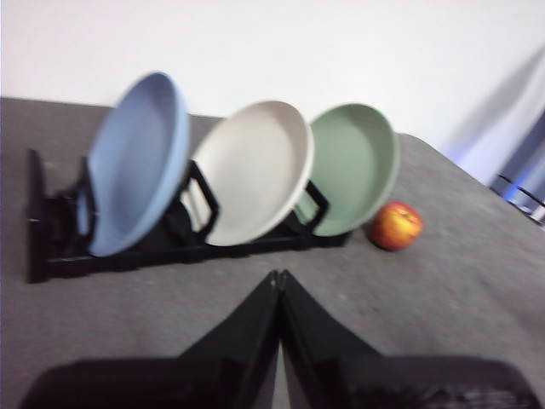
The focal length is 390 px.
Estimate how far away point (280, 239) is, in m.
0.52
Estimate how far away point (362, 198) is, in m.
0.52
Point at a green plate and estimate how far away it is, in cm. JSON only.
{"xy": [356, 144], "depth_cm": 55.6}
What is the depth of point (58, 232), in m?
0.41
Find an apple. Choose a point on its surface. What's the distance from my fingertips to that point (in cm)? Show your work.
Where the fingertips would meet: at (278, 283), depth ≈ 13.3 cm
Apple: at (396, 226), depth ≈ 58.0 cm
Ahead = object depth - fingertip depth = 58.0 - 13.3 = 44.7 cm
Right of the fingertips ≈ 17.6 cm
Down from the fingertips ≈ 0.5 cm
Distance = sqrt(ahead^2 + right^2 + down^2) = sqrt(44.7^2 + 17.6^2 + 0.5^2) = 48.0 cm
